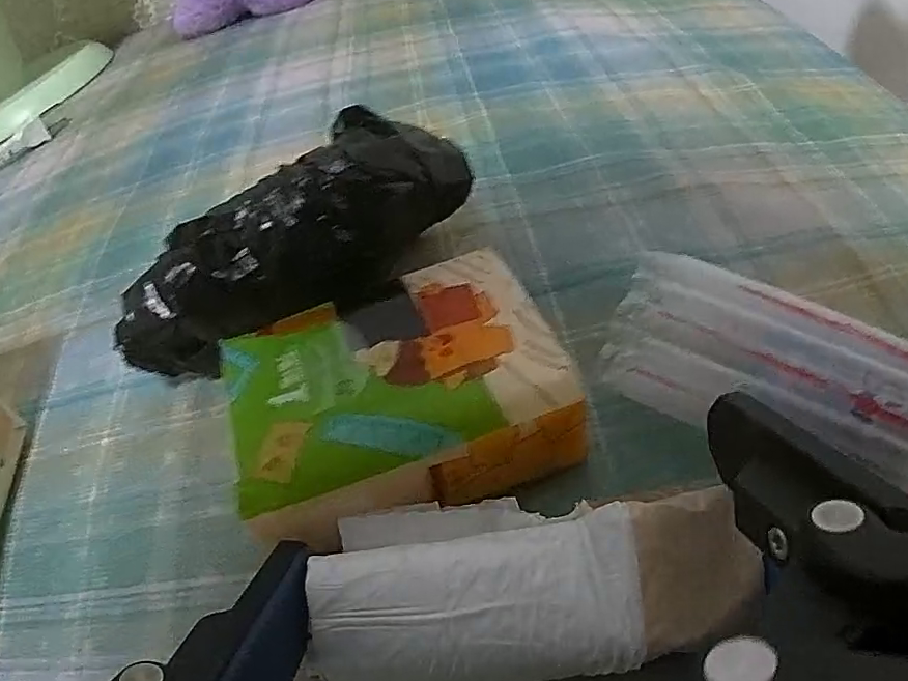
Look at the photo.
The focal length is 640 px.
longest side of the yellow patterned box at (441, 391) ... 7 cm
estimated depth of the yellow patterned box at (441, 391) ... 12 cm
